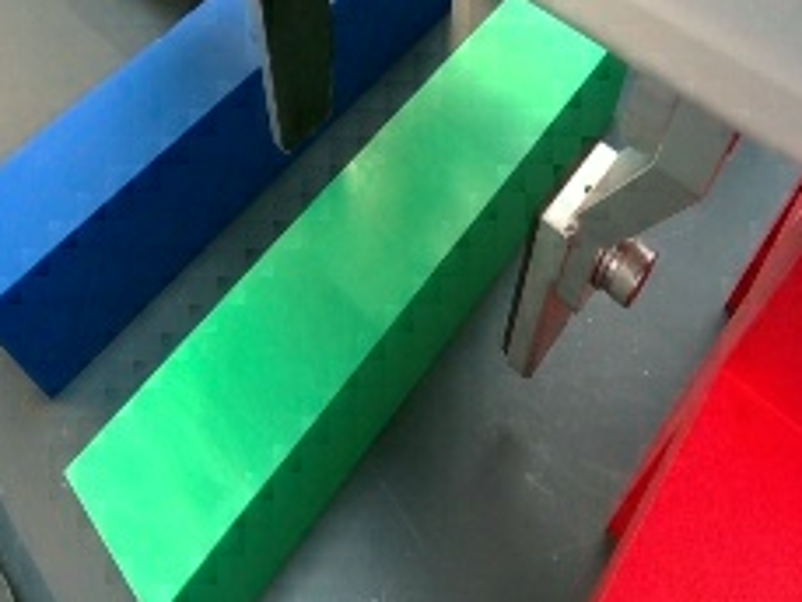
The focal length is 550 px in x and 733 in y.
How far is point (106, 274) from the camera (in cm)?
16.9
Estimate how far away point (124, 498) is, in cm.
12.1
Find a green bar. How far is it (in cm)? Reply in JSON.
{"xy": [201, 488], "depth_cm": 12.1}
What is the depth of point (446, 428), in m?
0.162
